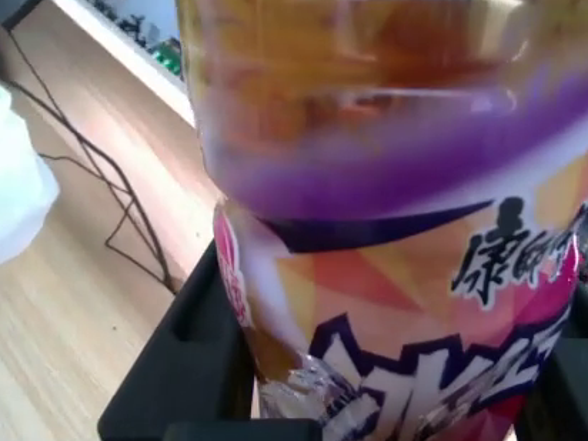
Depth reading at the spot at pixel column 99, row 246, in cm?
51.3 centimeters.

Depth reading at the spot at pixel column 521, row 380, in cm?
7.2 centimeters.

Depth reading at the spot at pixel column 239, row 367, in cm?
8.0 centimeters.

